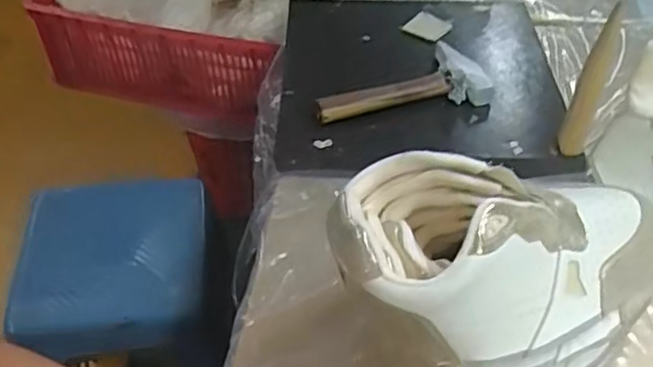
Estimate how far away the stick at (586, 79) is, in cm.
56.4
